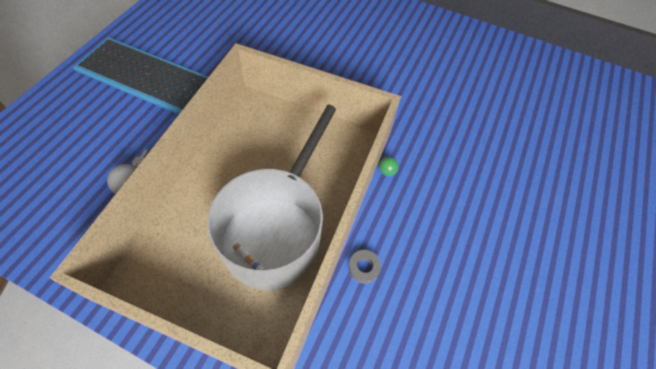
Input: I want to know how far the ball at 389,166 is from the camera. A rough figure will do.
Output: 0.85 m.
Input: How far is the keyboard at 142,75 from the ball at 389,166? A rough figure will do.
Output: 0.66 m.
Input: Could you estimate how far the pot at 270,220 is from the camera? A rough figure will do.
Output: 0.81 m.
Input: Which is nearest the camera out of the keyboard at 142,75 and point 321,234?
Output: Point 321,234.
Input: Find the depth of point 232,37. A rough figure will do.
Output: 1.10 m.
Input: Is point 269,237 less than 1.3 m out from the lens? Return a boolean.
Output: True
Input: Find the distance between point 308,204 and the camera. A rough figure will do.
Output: 0.78 m.
